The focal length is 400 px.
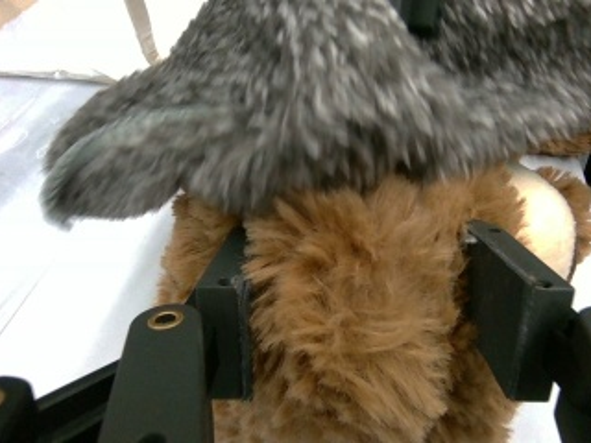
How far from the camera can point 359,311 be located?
0.075 meters

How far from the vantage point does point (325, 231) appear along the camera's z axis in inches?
3.14

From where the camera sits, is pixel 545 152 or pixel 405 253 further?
pixel 545 152

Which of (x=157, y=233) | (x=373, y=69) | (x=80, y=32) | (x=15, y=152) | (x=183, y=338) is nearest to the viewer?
(x=183, y=338)

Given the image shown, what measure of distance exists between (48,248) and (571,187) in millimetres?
263

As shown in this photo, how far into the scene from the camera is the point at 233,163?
0.103 meters

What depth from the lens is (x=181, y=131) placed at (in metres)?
0.109

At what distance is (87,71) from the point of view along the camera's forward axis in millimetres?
334

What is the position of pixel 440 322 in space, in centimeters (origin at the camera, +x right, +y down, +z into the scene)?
(3.0, 2.1, 8.0)

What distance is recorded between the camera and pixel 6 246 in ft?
0.783

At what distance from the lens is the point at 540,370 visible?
0.067 metres

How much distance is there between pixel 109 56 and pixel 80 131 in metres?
0.262

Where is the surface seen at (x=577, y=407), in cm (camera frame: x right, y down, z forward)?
(4.4, 2.9, 5.8)

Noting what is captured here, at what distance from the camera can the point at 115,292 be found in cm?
21.4

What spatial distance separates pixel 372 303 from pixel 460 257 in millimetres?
25

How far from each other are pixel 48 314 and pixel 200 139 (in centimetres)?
15.7

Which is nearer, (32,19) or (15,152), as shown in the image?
(15,152)

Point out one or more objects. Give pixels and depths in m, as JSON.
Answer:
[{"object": "bear", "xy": [353, 323], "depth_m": 0.074}]
